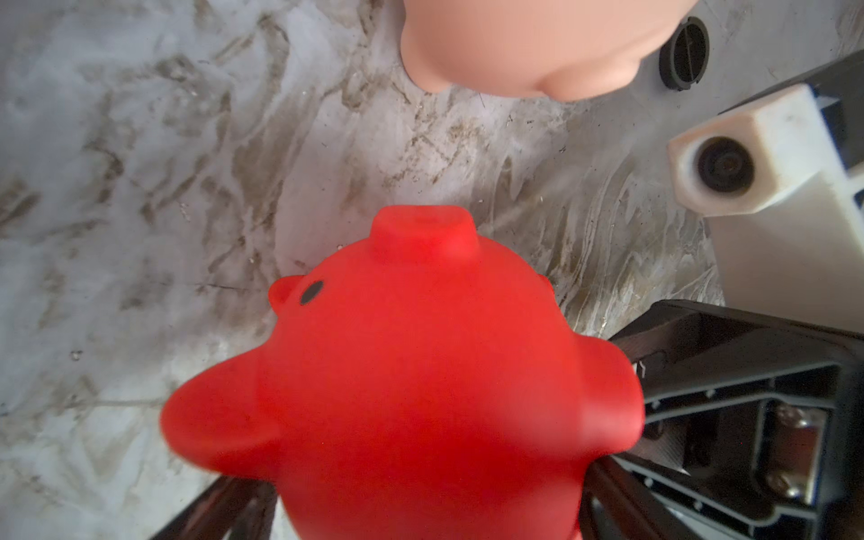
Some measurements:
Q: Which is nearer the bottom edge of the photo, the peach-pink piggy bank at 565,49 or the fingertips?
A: the fingertips
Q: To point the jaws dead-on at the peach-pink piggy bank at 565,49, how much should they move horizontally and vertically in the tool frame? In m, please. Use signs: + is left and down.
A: [-0.038, -0.103]
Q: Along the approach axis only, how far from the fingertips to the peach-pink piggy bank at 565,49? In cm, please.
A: 3.8
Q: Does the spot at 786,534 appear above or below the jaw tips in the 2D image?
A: below
